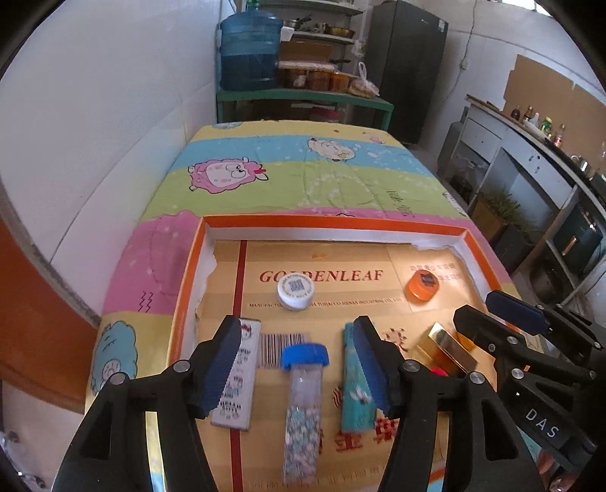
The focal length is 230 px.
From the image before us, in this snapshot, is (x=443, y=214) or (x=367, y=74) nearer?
(x=443, y=214)

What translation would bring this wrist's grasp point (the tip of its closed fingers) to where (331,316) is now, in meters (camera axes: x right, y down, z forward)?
(0.026, 0.011, 0.049)

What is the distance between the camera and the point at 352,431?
4.59 inches

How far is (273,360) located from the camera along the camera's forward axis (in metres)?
0.154

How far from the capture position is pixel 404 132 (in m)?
1.862

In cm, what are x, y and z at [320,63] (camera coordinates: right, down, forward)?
(10.2, -90.7, 79.4)

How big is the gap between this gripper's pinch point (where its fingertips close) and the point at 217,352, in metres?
0.056

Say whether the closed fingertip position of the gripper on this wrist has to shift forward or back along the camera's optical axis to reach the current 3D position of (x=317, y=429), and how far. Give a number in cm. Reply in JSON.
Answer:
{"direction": "back", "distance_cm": 2.1}

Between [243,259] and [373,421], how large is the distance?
171mm

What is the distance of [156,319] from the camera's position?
0.534 feet

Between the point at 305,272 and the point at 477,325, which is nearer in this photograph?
the point at 477,325

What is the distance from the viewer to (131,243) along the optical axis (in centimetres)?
21.7

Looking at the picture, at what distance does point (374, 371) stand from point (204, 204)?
25.9 cm

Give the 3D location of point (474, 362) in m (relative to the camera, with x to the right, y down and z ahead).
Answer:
(0.146, 0.086, 0.139)

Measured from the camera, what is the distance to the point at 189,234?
0.226 metres

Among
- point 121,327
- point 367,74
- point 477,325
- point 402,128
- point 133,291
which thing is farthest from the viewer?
point 402,128

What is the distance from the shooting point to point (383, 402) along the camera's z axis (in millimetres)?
67

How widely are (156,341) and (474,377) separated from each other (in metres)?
0.200

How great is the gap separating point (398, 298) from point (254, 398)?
0.146 m

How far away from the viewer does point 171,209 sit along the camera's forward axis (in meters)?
0.256

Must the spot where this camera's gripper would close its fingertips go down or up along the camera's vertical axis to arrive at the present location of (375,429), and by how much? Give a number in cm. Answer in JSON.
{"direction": "down", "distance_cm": 8.4}

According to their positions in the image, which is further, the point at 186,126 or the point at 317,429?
the point at 186,126

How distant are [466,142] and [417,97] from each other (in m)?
0.926

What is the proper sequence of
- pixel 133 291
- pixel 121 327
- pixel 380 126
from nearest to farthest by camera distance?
pixel 121 327 < pixel 133 291 < pixel 380 126

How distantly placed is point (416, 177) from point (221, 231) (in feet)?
1.173

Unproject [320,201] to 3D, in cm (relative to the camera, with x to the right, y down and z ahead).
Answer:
(2.7, -7.2, 28.3)

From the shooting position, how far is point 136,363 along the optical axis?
13.6 cm
